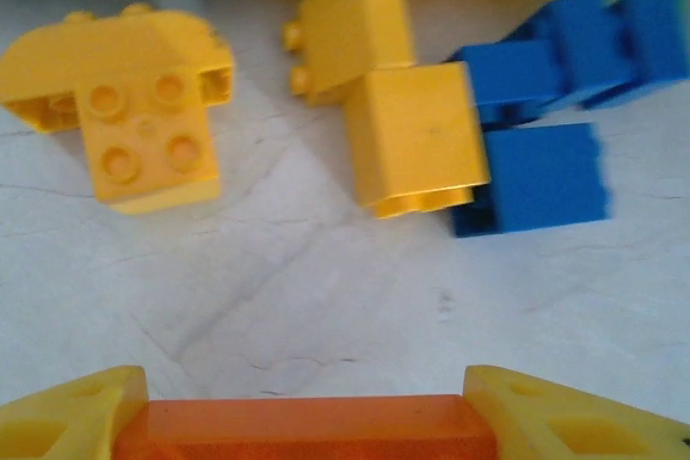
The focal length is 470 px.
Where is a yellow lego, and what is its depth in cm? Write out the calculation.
Position in the image: (416, 139)
Opposite edges: (405, 68), (426, 211)
Apparent span = √((426 − 405)² + (211 − 68)²) = 145 px
True span ≈ 4.4 cm
Depth = focal length × true span / apparent span = 470 × 4.4 / 145 = 14.3 cm
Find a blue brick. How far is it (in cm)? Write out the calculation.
Position in the image: (544, 184)
Opposite edges: (521, 129), (531, 228)
Apparent span = √((531 − 521)² + (228 − 129)²) = 100 px
True span ≈ 3.1 cm
Depth = focal length × true span / apparent span = 470 × 3.1 / 100 = 14.6 cm
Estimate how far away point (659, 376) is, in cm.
17.9
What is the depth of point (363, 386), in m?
0.16
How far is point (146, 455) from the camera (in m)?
0.07
